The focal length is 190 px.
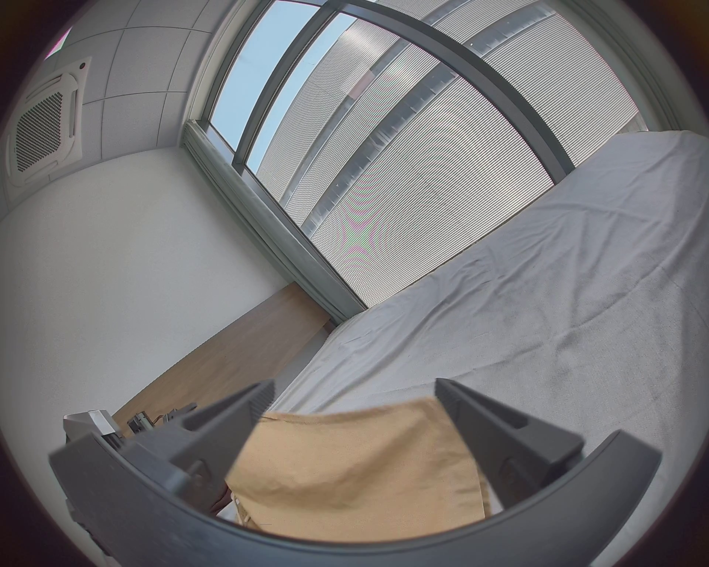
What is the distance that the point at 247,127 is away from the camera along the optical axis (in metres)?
1.101

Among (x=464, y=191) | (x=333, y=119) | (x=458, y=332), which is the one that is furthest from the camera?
(x=333, y=119)

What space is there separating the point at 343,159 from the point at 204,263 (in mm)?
1120

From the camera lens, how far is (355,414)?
1.187 feet

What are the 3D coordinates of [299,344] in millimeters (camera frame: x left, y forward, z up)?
(348, 1157, -386)

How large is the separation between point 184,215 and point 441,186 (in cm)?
176.0

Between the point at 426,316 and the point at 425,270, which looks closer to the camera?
the point at 426,316

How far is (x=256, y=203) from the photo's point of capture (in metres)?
1.217

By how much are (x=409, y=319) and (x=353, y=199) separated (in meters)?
0.789

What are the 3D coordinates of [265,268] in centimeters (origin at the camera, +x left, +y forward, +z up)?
(68.6, 139.3, 11.7)

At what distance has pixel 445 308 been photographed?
513 mm

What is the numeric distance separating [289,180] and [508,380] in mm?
1517

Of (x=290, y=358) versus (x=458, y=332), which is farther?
(x=290, y=358)

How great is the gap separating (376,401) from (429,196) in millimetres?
933

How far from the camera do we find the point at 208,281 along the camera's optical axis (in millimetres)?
1052

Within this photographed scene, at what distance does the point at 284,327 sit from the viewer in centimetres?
116.5

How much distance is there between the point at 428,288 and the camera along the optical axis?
0.747 meters

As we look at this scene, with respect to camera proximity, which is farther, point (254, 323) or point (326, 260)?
point (326, 260)

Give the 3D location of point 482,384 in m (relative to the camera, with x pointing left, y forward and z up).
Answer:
(-0.192, 0.232, -0.150)

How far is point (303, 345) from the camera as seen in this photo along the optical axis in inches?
45.91

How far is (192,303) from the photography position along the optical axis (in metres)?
0.926

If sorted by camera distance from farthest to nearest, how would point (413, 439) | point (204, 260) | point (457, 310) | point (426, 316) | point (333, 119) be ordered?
point (204, 260)
point (333, 119)
point (426, 316)
point (457, 310)
point (413, 439)

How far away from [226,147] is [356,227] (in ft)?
5.056
